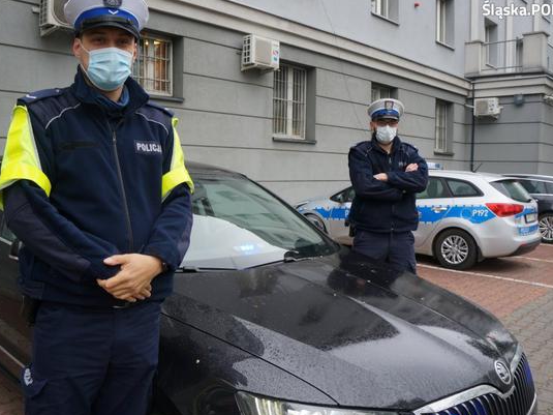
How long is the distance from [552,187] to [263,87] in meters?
6.62

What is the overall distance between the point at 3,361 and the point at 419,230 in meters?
6.76

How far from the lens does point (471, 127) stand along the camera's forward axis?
18.0 metres

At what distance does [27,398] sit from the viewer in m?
1.80

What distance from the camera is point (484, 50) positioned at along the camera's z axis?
17.5 metres

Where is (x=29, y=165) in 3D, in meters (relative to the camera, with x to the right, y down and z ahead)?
(-0.77, -0.13, 1.73)

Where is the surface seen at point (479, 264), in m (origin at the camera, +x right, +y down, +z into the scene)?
(3.26, 0.92, 8.95)

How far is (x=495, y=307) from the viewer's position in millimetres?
6189

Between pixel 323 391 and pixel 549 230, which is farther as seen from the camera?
pixel 549 230

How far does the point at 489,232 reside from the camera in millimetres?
8081

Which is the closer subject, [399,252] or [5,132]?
[399,252]

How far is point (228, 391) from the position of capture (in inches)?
72.3

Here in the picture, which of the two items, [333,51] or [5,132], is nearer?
[5,132]

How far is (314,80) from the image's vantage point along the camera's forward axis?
11596mm

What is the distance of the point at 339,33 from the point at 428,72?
426 cm

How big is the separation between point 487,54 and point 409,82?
5.59 m

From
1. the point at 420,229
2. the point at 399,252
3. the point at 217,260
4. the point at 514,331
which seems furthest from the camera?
the point at 420,229

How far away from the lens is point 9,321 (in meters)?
2.94

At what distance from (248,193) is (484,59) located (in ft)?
53.4

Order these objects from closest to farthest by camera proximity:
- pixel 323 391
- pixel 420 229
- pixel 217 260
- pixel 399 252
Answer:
1. pixel 323 391
2. pixel 217 260
3. pixel 399 252
4. pixel 420 229

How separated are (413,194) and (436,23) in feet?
43.8

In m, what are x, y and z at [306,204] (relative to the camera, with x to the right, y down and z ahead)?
(0.53, -0.05, 9.76)

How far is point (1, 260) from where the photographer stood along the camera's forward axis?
9.99 feet
